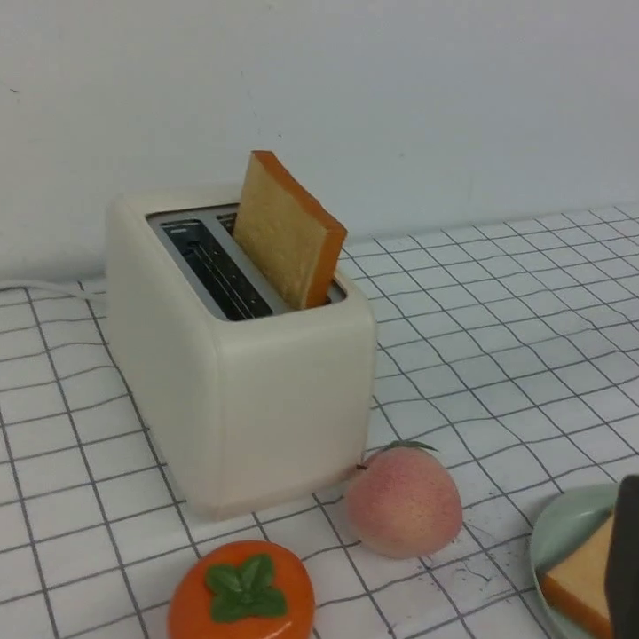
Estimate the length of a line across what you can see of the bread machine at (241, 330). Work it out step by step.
True span ~ 24.5 cm
Edges: (200, 187), (290, 499)
Span in pixels = sqrt((290 - 200)**2 + (499 - 187)**2) = 325 px
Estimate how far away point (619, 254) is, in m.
1.059
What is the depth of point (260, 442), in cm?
51.4
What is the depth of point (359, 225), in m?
0.901
